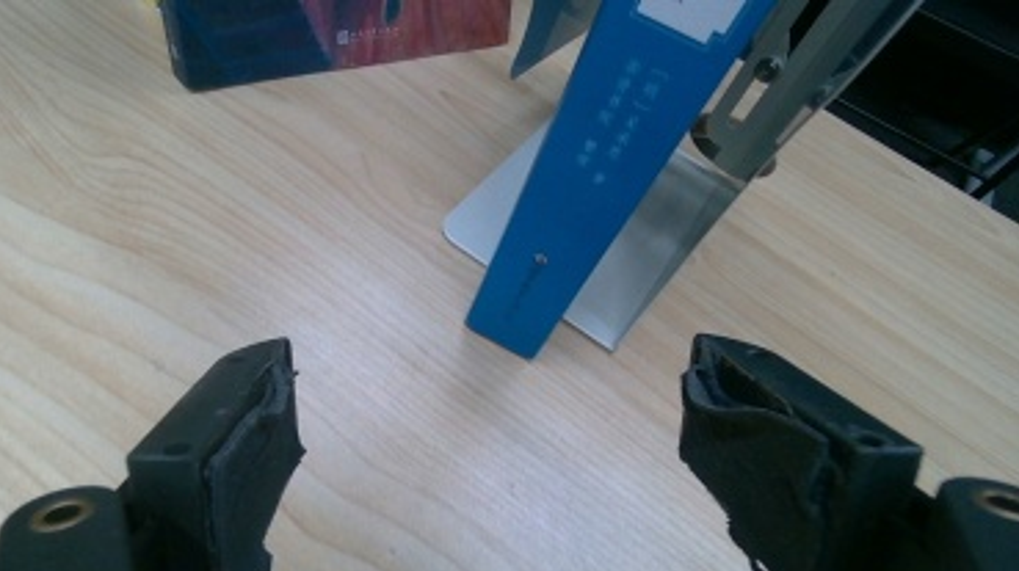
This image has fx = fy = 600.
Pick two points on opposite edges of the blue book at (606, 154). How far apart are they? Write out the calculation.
Real span ≈ 2.8 cm
Opposite edges: (554, 119), (650, 184)
Span in pixels = sqrt((650 - 554)^2 + (184 - 119)^2) = 116 px
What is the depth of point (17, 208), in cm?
20.5
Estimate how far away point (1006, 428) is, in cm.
24.7
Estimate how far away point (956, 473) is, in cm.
22.9
